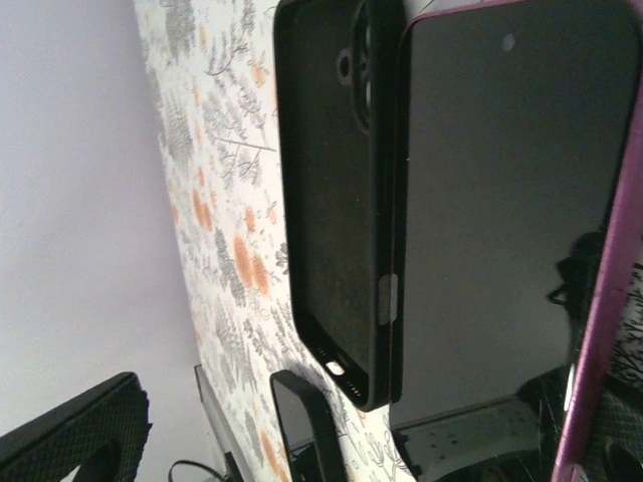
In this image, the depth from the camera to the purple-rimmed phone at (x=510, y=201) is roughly 9 cm.
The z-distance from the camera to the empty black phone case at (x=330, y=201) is 17 cm.
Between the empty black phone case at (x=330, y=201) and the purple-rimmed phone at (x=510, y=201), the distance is 9 cm.
